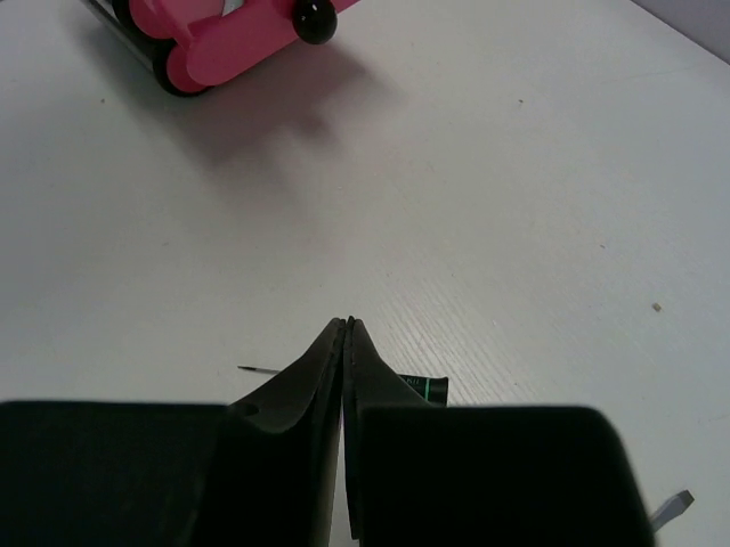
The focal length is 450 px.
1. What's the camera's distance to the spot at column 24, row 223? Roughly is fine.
approximately 0.39 m
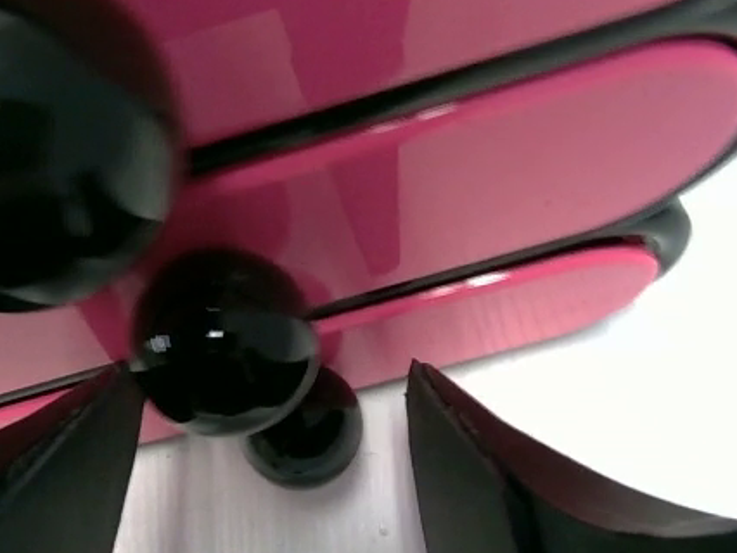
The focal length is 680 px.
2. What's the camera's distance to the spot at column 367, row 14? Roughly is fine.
approximately 0.07 m
